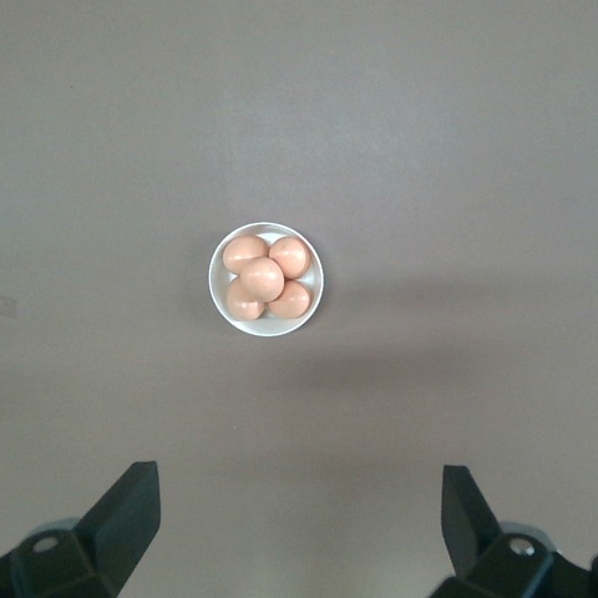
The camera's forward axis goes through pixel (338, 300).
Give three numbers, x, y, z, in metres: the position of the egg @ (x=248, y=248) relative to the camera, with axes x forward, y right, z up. [0.496, -0.092, 0.054]
